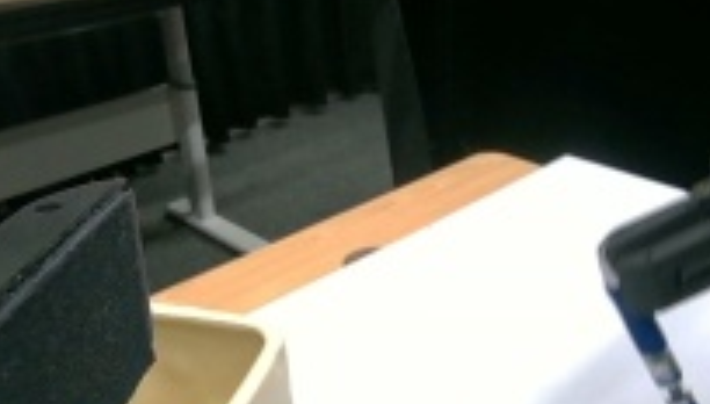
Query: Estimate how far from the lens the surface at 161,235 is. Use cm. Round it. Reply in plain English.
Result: The range from the camera to the surface at 161,235 is 204 centimetres.
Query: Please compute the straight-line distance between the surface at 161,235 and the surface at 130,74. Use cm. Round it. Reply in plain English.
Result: A string stretched from the surface at 161,235 to the surface at 130,74 would measure 51 centimetres.
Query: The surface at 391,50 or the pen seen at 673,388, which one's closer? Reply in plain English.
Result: Comparing the pen seen at 673,388 with the surface at 391,50, the nearer to the camera is the pen seen at 673,388.
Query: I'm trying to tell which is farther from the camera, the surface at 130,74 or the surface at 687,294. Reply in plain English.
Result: From the camera's viewpoint, the farther of the surface at 130,74 and the surface at 687,294 is the surface at 130,74.
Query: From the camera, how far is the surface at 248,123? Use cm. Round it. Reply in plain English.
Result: The surface at 248,123 appears at a camera distance of 262 centimetres.
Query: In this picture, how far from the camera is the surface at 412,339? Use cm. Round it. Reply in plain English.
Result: Measured from the camera, the surface at 412,339 is 48 centimetres away.
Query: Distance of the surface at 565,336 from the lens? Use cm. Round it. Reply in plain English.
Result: The depth of the surface at 565,336 is 47 centimetres.
